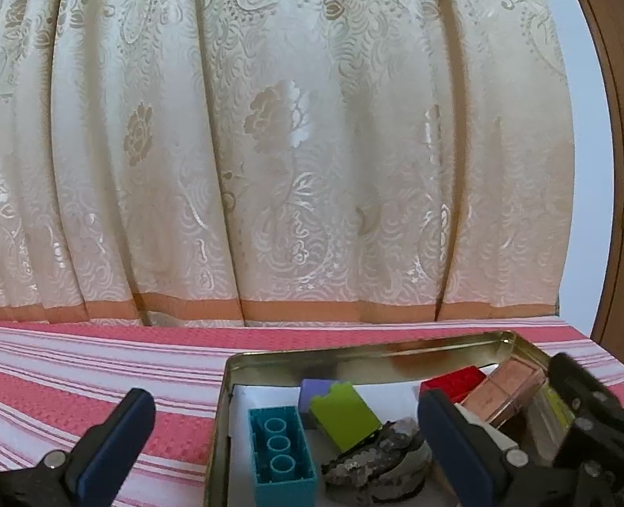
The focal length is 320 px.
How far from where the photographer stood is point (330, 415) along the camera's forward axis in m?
0.180

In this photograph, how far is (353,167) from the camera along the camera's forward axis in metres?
0.368

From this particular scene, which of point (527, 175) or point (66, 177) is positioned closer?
point (66, 177)

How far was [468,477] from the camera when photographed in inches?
2.39

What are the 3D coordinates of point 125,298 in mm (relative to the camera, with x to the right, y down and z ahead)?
(-259, 56, 383)

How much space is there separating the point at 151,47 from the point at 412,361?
0.467m

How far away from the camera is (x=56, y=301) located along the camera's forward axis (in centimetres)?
37.2

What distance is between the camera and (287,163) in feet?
1.179

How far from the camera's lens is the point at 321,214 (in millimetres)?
375

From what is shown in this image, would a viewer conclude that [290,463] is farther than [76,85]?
No

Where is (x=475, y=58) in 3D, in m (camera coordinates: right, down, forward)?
(0.207, -0.253, 0.305)

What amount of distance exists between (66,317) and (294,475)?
1.484 feet

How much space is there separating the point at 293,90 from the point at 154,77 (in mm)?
171

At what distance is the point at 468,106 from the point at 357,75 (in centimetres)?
14.4

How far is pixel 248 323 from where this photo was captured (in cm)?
41.7

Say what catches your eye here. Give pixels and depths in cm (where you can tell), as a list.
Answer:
- lime green block [344,416]: 18.0 cm
- teal brick [282,465]: 14.0 cm
- gold metal tin [214,444]: 14.5 cm
- purple block [313,392]

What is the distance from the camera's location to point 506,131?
0.345 m

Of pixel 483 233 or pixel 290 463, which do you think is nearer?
pixel 290 463
